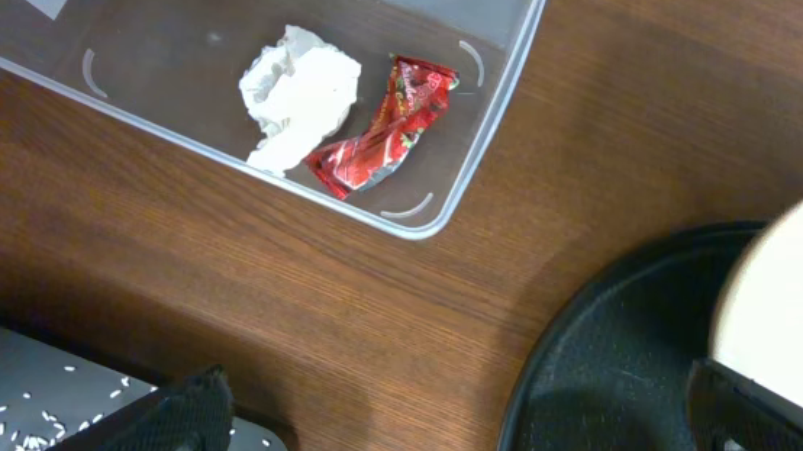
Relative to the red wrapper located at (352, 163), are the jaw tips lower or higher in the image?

lower

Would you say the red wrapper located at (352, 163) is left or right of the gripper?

left

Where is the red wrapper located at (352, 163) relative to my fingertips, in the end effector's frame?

0.069 m left, 0.027 m down, 0.213 m forward

